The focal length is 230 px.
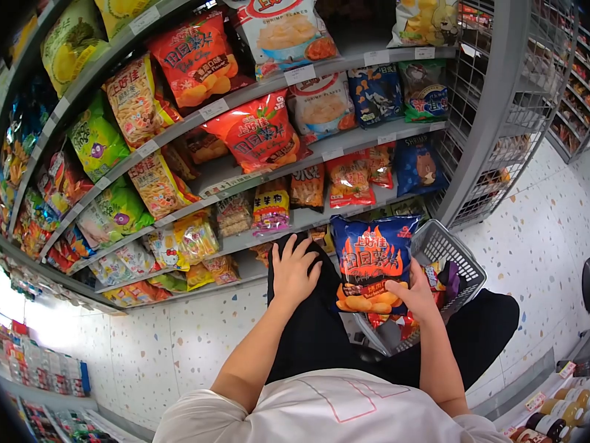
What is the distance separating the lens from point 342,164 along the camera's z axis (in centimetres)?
67.1

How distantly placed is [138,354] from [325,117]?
1.561 m

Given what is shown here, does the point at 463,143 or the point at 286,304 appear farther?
the point at 463,143

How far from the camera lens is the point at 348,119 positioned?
508mm

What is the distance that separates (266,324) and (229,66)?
46.5 centimetres

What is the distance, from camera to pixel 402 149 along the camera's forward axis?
0.614 m

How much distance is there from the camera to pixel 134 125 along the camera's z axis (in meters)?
0.331

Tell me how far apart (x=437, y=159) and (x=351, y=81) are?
394 millimetres

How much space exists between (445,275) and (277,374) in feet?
2.268

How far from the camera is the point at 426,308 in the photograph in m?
0.360

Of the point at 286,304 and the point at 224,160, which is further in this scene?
the point at 224,160

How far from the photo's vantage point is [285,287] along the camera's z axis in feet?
1.488

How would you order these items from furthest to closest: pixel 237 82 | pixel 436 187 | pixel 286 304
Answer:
1. pixel 436 187
2. pixel 286 304
3. pixel 237 82

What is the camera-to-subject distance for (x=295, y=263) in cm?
47.1

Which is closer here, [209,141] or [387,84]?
[387,84]

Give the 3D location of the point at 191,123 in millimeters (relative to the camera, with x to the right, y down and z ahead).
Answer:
(-200, -186, 373)

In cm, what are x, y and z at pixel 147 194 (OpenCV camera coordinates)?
(-39.5, -7.2, 51.1)

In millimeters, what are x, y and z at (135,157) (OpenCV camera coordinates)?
(-349, -137, 390)

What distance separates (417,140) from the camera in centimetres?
58.8

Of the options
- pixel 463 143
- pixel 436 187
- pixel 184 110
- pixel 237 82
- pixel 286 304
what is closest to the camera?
pixel 237 82

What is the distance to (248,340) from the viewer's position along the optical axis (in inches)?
15.14

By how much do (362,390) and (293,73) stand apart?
1.635 ft

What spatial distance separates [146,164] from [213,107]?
24.4 cm
